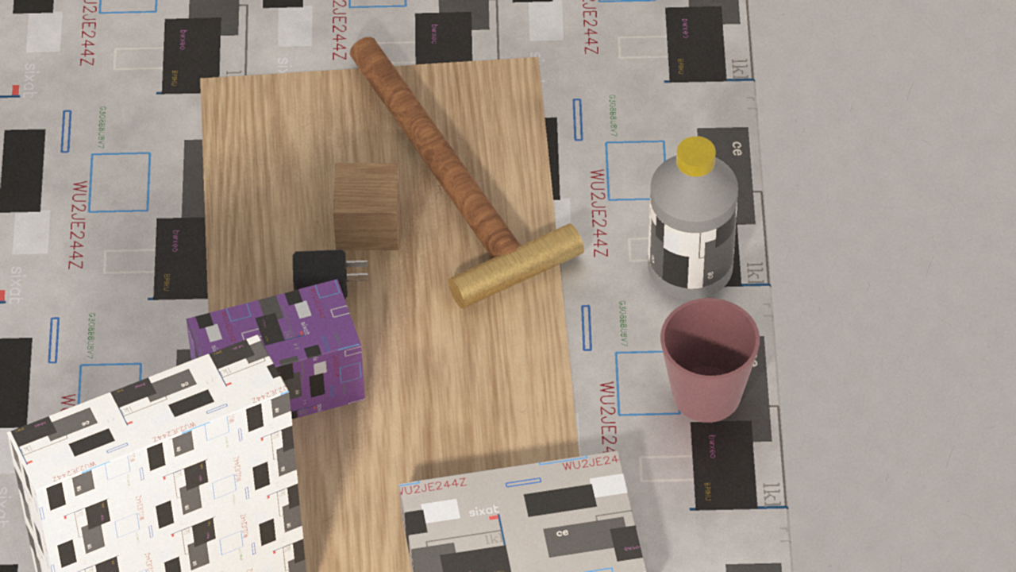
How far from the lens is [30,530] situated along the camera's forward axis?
8.897 feet

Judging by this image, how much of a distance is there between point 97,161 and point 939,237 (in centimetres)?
135.8

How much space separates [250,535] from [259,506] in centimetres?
3.4

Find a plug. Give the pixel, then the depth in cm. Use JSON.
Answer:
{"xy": [325, 268], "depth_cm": 301.7}

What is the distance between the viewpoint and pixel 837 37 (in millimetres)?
4385

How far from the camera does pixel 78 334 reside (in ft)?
9.931

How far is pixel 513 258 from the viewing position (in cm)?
303.2

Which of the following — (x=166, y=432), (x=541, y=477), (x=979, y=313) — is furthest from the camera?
(x=979, y=313)

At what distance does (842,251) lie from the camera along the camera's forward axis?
4.204m

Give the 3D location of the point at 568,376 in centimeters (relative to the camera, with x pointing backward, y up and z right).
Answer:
(-299.7, -7.2, 4.8)

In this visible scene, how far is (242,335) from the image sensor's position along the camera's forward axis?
292.9 centimetres

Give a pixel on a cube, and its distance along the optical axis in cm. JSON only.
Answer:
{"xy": [366, 206], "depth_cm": 303.4}

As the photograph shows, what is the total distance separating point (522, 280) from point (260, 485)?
1.311 feet

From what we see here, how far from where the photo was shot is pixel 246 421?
265.1cm

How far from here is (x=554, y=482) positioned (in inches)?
113.87

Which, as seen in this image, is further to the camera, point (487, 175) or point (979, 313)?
point (979, 313)

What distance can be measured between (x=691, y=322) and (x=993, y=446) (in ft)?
3.811

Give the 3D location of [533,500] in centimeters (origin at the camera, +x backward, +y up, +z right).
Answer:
(-288.3, -16.3, 1.9)

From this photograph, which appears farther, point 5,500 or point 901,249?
point 901,249
